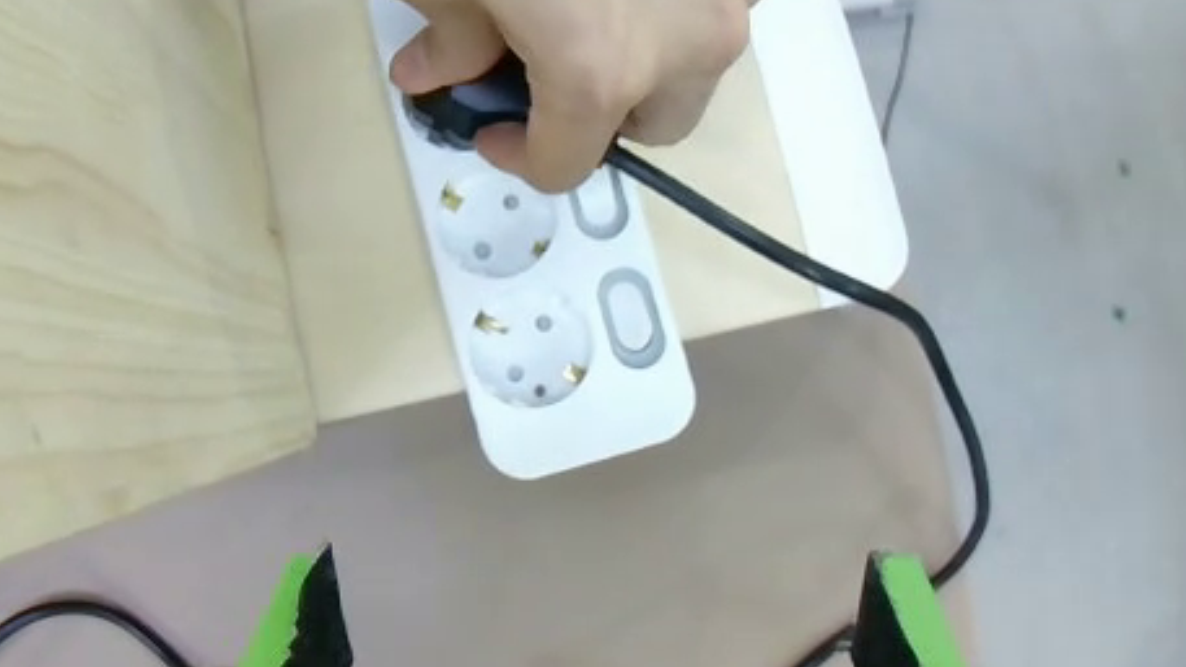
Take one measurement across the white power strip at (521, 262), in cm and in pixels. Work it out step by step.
Real size ≈ 6.7 cm
Endpoints: (439, 285), (645, 229)
Apparent size = sqrt((645 - 439)^2 + (285 - 229)^2) = 213 px
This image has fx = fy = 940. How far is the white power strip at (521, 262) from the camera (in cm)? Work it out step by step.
Distance = focal length * real size / apparent size = 940 * 6.7 / 213 = 29.6 cm
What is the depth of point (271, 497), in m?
0.372
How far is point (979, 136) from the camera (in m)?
1.358
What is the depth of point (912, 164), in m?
1.347
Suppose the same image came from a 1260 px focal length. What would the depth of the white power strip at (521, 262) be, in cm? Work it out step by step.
Distance = focal length * real size / apparent size = 1260 * 6.7 / 213 = 39.6 cm
